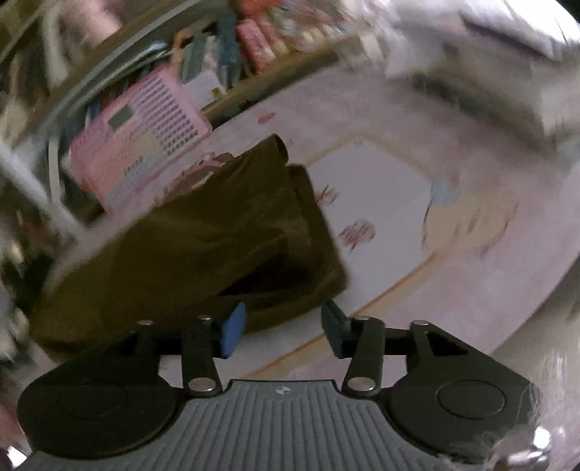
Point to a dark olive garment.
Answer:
(203, 246)

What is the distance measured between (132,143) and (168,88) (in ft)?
0.484

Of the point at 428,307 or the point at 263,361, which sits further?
the point at 263,361

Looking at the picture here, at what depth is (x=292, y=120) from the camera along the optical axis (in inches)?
16.40

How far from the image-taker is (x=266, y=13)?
0.513 metres

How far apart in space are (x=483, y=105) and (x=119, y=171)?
0.683 meters

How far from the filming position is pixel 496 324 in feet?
0.432

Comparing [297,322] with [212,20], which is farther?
[212,20]

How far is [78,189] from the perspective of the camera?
0.579 meters

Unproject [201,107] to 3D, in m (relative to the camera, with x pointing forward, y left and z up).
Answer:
(0.557, 0.185, 0.311)

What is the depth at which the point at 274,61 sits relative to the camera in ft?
1.942

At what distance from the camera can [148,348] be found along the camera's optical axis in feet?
0.225

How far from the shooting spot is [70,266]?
510mm

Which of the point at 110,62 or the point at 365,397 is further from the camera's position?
the point at 110,62

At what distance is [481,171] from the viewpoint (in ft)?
0.665

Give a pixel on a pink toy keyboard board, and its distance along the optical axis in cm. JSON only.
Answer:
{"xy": [145, 138], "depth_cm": 51.3}

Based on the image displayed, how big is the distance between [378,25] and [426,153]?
1.195ft

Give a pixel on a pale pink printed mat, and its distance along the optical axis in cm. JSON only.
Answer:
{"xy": [417, 275], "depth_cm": 18.1}

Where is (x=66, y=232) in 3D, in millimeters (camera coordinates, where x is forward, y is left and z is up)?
(625, 643, 28)

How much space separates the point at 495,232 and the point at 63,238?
0.958 meters
